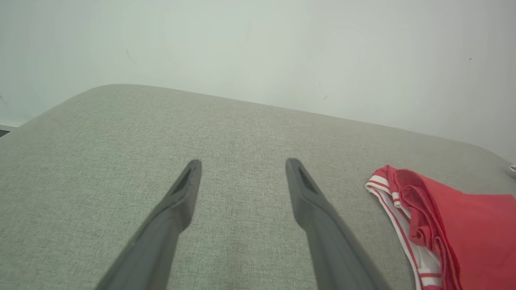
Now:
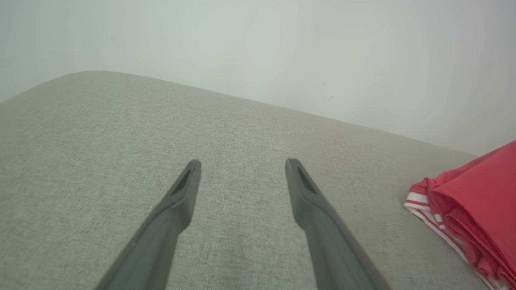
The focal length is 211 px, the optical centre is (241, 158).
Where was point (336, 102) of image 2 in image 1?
[331, 100]
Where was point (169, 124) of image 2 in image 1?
[188, 124]
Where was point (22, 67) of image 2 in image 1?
[44, 85]
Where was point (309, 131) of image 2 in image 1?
[306, 125]
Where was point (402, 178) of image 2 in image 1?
[388, 159]
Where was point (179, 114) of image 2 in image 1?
[195, 116]
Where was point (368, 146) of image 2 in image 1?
[358, 135]
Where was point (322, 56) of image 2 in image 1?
[315, 60]
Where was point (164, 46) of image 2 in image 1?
[173, 59]
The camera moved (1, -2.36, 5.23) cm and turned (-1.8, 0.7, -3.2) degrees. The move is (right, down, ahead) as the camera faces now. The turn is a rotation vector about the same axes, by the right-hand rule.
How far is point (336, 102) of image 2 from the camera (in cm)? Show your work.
Same point in image 1: (331, 100)
Lens distortion: small
Without the rotation = (331, 100) rotated by (1.8, -0.7, 3.2) degrees = (332, 98)
Disparity in x = 332 - 336 = -4 px, too small to triangulate
Depth ~ 57.5 cm
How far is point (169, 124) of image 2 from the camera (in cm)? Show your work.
Same point in image 1: (188, 124)
Lens distortion: small
Without the rotation = (188, 124) rotated by (1.8, -0.7, 3.2) degrees = (187, 114)
Disparity in x = 187 - 169 = 18 px
Pixels from centre = 187 - 241 = -54 px
Depth = (focal length * move right - pixels from centre * move ahead) / disparity = (211 * 1 - (-54) * 5.23) / 18 = (211 - (-282.42)) / 18 = 493.42 / 18 = 27.4 cm
